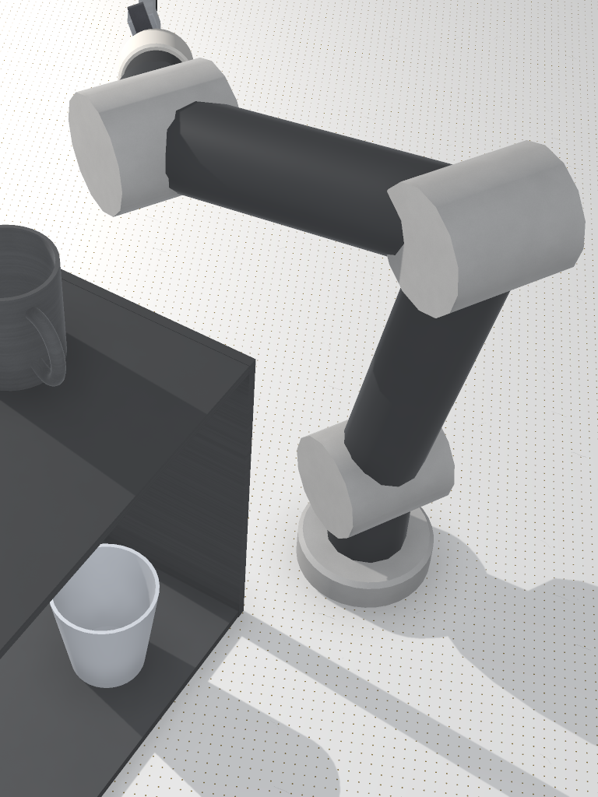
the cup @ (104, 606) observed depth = 4.2 feet
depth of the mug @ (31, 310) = 3.3 feet
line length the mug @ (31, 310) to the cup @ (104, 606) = 1.1 feet
